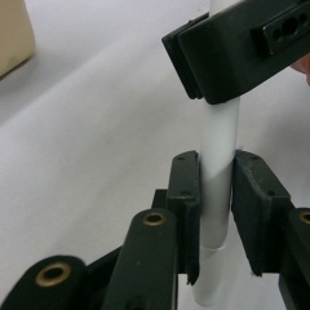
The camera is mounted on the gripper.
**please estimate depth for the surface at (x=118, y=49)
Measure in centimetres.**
26 cm or so.

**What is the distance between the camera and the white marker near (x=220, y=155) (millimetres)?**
Maybe 85 mm.

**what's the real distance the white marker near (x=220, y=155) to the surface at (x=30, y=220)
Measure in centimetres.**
About 13 cm apart.

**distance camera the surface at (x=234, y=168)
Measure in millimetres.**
That's 88 mm.

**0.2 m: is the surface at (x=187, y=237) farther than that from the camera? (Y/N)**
N.

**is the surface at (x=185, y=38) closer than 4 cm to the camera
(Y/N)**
N.

